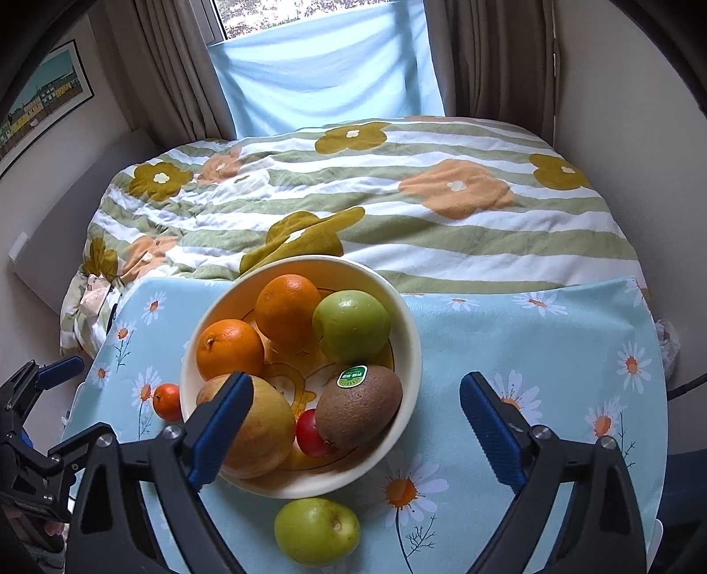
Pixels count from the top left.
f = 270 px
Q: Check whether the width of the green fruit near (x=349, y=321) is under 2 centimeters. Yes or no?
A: No
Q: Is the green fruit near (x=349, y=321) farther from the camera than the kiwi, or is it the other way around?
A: green fruit
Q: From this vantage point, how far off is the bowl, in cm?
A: 21.4
